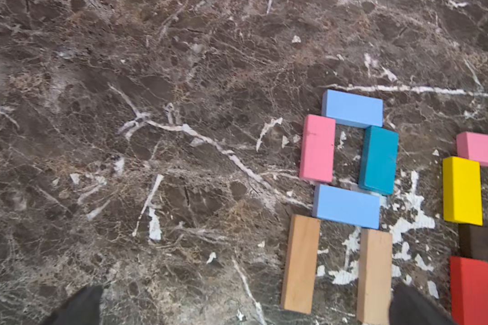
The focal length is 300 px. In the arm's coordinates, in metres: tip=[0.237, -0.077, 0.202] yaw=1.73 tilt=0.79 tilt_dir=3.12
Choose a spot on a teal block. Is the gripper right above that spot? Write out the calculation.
Teal block: at (380, 140)
Going straight down, the gripper lands at: (209, 256)
Offset right in the picture ~ 0.169 m
Offset up in the picture ~ 0.100 m
Picture right, in the arm's axes = (cos(yaw), sin(yaw)) = (cos(1.73), sin(1.73)) = (-0.159, 0.987)
Picture up, in the arm's axes = (-sin(yaw), cos(yaw)) = (-0.987, -0.159)
Move = offset right * picture right + offset up * picture up = 0.169 * (-0.159, 0.987) + 0.100 * (-0.987, -0.159) = (-0.126, 0.151) m
Target = tip + move = (0.237, -0.077) + (-0.126, 0.151) = (0.111, 0.074) m
Length of the move = sqrt((-0.126)**2 + 0.151**2) = 0.197 m
Lined up (within 0.02 m)? 0.197 >= 0.02, so no
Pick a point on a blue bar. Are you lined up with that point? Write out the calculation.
Blue bar: at (338, 205)
Going straight down, the gripper lands at: (209, 256)
Offset right in the picture ~ 0.118 m
Offset up in the picture ~ 0.041 m
Picture right, in the arm's axes = (cos(yaw), sin(yaw)) = (cos(1.73), sin(1.73)) = (-0.159, 0.987)
Picture up, in the arm's axes = (-sin(yaw), cos(yaw)) = (-0.987, -0.159)
Move = offset right * picture right + offset up * picture up = 0.118 * (-0.159, 0.987) + 0.041 * (-0.987, -0.159) = (-0.059, 0.110) m
Target = tip + move = (0.237, -0.077) + (-0.059, 0.110) = (0.178, 0.033) m
Length of the move = sqrt((-0.059)**2 + 0.110**2) = 0.125 m
Lined up (within 0.02 m)? 0.125 >= 0.02, so no
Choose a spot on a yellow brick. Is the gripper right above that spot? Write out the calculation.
Yellow brick: at (462, 188)
Going straight down, the gripper lands at: (209, 256)
Offset right in the picture ~ 0.250 m
Offset up in the picture ~ 0.056 m
Picture right, in the arm's axes = (cos(yaw), sin(yaw)) = (cos(1.73), sin(1.73)) = (-0.159, 0.987)
Picture up, in the arm's axes = (-sin(yaw), cos(yaw)) = (-0.987, -0.159)
Move = offset right * picture right + offset up * picture up = 0.250 * (-0.159, 0.987) + 0.056 * (-0.987, -0.159) = (-0.095, 0.238) m
Target = tip + move = (0.237, -0.077) + (-0.095, 0.238) = (0.142, 0.161) m
Length of the move = sqrt((-0.095)**2 + 0.238**2) = 0.256 m
Lined up (within 0.02 m)? 0.256 >= 0.02, so no
